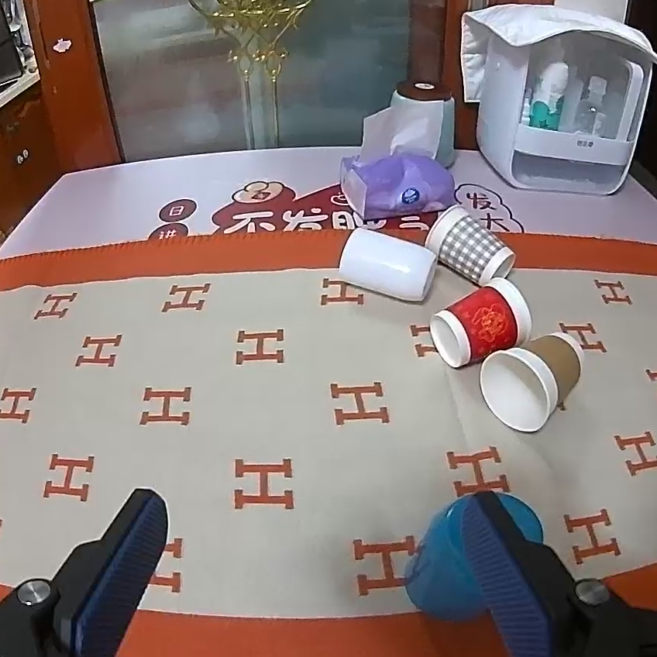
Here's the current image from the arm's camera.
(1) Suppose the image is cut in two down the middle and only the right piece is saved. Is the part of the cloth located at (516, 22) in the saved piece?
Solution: yes
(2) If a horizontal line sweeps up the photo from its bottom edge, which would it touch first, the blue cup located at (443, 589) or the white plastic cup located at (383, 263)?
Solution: the blue cup
